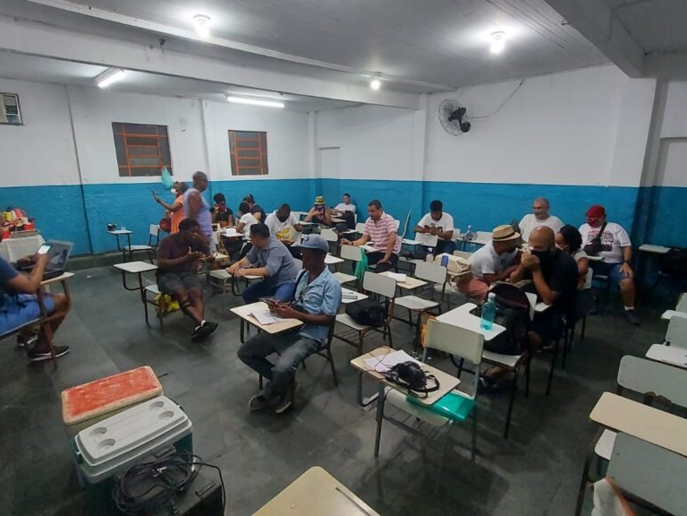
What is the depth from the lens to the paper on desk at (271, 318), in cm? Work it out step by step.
Opposite edges: (255, 319), (292, 319)
Physical size parallel to the image plane ~ 29.2 cm
Size in the image = 292 - 255 = 37 px
Focal length ~ 370 px
Depth = focal length * physical size / size in the image = 370 * 29.2 / 37 = 292.0 cm
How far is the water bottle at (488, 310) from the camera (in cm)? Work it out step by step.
Opposite edges: (492, 292), (486, 329)
Physical size parallel to the image plane ~ 28.9 cm
Size in the image = sqrt((492 - 486)**2 + (329 - 292)**2) = 37 px
Depth = focal length * physical size / size in the image = 370 * 28.9 / 37 = 289.0 cm
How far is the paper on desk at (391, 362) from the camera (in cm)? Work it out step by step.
Opposite edges: (366, 367), (412, 356)
Physical size parallel to the image plane ~ 29.9 cm
Size in the image = sqrt((412 - 366)**2 + (367 - 356)**2) = 47 px
Depth = focal length * physical size / size in the image = 370 * 29.9 / 47 = 235.4 cm
